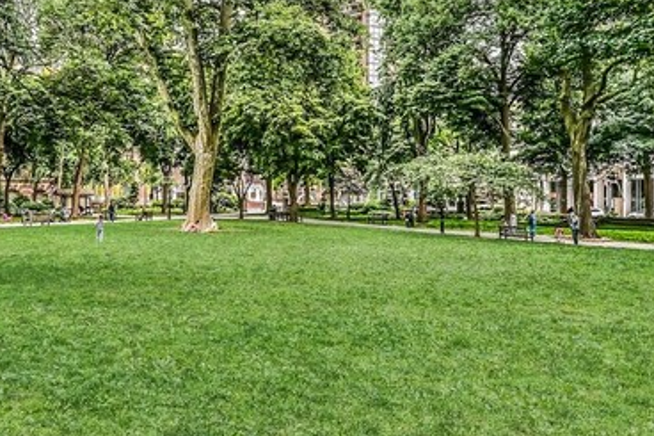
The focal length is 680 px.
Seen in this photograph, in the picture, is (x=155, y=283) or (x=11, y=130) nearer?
(x=155, y=283)

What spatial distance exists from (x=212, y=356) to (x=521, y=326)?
14.1 feet

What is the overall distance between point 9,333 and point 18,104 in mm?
30199

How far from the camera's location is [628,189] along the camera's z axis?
70.0 meters

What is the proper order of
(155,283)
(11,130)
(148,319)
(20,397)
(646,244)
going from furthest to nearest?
1. (11,130)
2. (646,244)
3. (155,283)
4. (148,319)
5. (20,397)

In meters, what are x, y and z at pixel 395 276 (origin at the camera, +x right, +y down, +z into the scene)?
(1.33, 1.17, 13.89)

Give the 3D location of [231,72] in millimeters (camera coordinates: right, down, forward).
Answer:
(-3945, -6026, 27576)

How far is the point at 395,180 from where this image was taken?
116 ft

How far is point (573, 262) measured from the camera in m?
18.1

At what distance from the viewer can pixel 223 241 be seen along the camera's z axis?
22.2m

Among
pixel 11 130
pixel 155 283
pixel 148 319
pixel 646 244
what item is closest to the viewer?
pixel 148 319

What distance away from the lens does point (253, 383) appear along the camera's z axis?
5.96 meters

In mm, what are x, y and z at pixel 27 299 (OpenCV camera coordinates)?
(-4422, 1216, 9591)

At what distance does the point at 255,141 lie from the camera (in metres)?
40.5

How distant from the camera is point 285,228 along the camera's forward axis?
31867mm

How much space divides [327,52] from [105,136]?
1437cm

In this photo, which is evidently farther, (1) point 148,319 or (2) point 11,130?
(2) point 11,130

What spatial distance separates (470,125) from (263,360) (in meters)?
30.3

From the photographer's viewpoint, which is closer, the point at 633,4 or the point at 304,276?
the point at 304,276

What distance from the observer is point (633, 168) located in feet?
152

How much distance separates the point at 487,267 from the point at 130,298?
893cm

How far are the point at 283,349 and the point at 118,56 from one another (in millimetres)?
27740

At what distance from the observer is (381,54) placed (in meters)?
40.2
